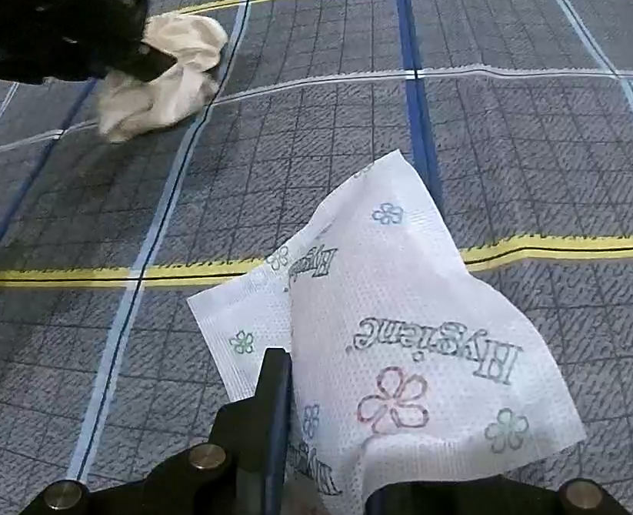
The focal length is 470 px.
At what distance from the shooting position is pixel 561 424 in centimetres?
7.3

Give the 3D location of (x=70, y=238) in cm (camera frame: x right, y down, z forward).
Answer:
(-10.7, -0.8, 18.6)

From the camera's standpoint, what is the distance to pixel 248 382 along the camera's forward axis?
13.0 centimetres

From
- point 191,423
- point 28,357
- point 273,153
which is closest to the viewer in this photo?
point 191,423

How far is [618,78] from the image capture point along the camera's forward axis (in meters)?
0.183

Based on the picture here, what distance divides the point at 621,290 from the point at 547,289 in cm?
2.5

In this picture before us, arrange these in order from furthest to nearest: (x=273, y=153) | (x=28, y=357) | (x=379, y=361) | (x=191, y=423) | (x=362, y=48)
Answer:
1. (x=362, y=48)
2. (x=273, y=153)
3. (x=28, y=357)
4. (x=191, y=423)
5. (x=379, y=361)

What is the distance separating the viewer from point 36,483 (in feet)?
0.389

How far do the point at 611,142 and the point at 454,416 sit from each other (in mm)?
145

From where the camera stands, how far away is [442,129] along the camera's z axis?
0.589 feet

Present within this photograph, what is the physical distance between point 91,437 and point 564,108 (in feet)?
0.711

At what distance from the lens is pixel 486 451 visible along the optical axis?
0.072 metres

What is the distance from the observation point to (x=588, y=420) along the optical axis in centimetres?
10.2

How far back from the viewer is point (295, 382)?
10.3 centimetres

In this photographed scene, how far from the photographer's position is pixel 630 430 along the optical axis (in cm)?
9.6

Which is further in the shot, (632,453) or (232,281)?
(232,281)

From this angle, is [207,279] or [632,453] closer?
[632,453]

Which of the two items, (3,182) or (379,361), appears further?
(3,182)

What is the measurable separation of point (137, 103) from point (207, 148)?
49 millimetres

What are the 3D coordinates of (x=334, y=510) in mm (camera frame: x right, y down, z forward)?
(4, 51, 86)

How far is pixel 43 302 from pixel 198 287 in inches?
2.79

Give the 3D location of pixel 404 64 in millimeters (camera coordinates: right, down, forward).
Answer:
(43, -93, 213)
